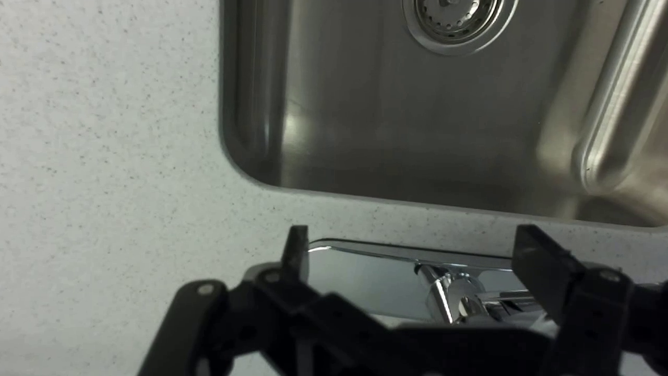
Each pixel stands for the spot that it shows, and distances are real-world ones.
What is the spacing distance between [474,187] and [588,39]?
18.6 cm

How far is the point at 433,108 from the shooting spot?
42.0cm

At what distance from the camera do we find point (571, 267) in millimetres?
125

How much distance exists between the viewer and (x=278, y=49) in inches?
15.10

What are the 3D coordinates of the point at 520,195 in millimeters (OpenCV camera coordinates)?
(207, 7, 430)

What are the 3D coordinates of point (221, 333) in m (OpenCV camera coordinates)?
(-0.031, 0.039, 0.103)

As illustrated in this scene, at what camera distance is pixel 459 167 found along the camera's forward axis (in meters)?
0.436

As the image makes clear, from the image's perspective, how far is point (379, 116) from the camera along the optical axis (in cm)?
42.1

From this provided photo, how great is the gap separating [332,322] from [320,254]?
0.209 meters

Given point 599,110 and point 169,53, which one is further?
point 599,110

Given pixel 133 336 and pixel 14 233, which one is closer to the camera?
pixel 14 233

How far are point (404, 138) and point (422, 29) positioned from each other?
0.114 metres

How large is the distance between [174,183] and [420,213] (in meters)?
0.185

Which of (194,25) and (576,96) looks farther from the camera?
(576,96)

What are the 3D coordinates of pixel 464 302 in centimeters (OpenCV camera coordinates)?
(9.1, 8.0, 27.0)

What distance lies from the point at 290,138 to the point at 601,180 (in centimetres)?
33.4

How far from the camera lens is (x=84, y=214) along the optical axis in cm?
28.9

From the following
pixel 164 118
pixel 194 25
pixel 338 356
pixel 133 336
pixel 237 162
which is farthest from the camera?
pixel 133 336

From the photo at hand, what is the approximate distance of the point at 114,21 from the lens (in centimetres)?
23.9

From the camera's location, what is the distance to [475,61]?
1.325 feet

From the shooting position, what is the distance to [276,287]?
11.0 centimetres

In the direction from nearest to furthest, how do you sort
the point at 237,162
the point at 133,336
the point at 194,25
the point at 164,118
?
the point at 194,25, the point at 164,118, the point at 237,162, the point at 133,336

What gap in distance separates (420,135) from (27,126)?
348 mm
